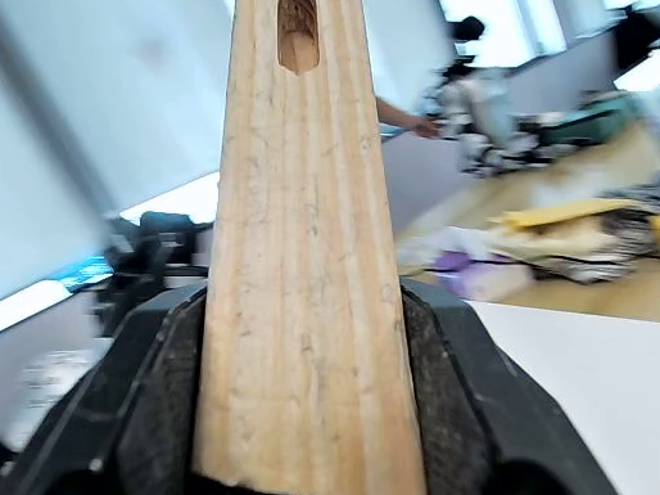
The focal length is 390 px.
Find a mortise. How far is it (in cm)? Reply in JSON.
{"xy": [298, 50], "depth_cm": 10.3}
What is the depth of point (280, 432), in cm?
6.8
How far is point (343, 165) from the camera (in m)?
0.089
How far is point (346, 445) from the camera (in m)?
0.066
